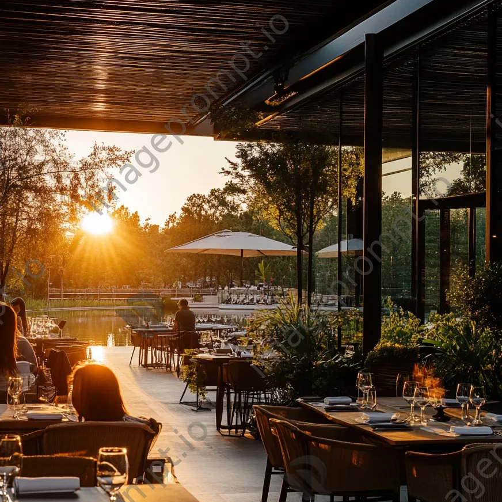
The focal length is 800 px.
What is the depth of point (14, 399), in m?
5.020
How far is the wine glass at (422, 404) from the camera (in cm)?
517.6
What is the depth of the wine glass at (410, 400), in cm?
532.0
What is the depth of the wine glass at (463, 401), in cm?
501.6
